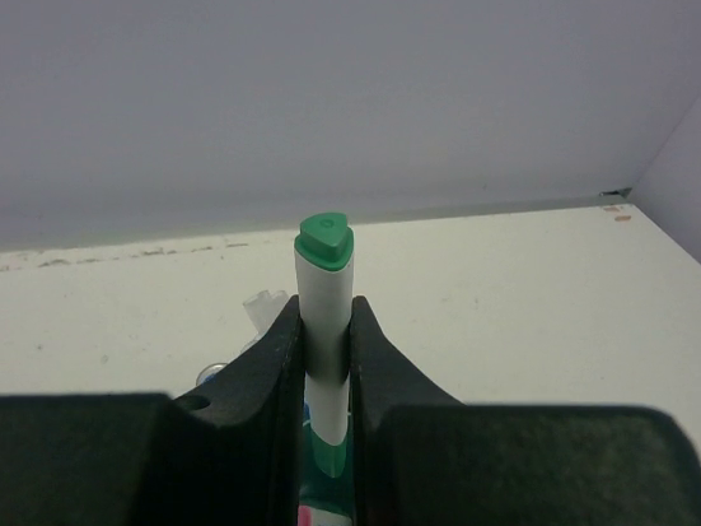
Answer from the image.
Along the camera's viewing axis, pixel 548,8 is 451 millimetres out.
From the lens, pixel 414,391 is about 83 millimetres away.
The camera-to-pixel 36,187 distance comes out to 403 millimetres.
